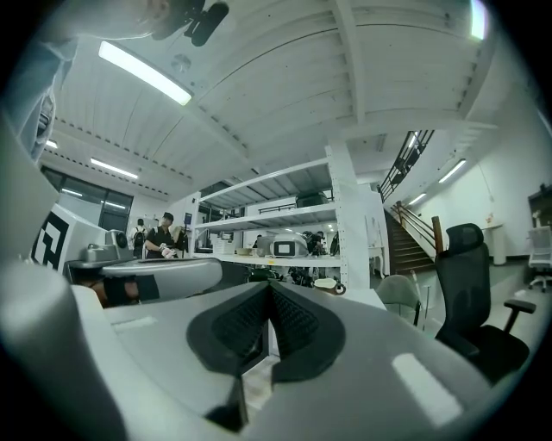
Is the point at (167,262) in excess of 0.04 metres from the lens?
Yes
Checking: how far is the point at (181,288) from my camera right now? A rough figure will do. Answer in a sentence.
From where the picture was taken, the point at (181,288) is about 0.08 metres away.
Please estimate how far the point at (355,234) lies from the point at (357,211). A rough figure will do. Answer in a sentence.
From the point at (355,234) to the point at (357,211) it is 0.24 metres.
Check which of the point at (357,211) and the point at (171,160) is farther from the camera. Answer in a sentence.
Between the point at (357,211) and the point at (171,160), the object deeper in the scene is the point at (171,160).
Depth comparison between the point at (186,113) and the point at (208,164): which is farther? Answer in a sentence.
Seen from the camera, of the point at (186,113) and the point at (208,164) the further one is the point at (208,164).
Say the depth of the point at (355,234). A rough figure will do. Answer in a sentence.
The point at (355,234) is at a depth of 1.16 metres.
